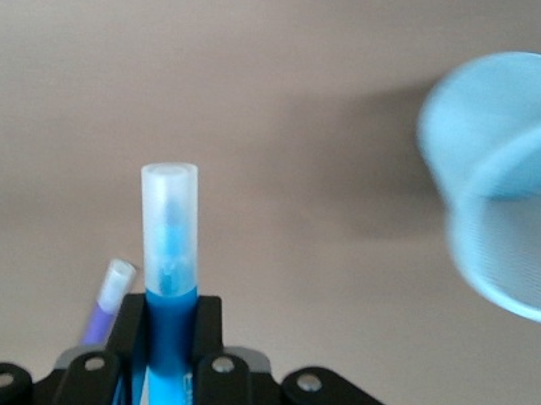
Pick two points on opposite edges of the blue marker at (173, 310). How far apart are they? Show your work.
Actual size ≈ 1.2 cm
Opposite edges: (149, 310), (194, 310)
Size in pixels = 194 - 149 = 45 px
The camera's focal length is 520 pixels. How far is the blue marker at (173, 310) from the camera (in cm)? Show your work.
Distance from the camera = focal length · actual size / size in pixels = 520 · 1.2 / 45 = 13.9 cm
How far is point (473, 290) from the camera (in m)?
0.31
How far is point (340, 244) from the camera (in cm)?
31.6
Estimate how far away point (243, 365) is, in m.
0.12
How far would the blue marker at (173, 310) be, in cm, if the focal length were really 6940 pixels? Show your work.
Distance from the camera = focal length · actual size / size in pixels = 6940 · 1.2 / 45 = 185.1 cm
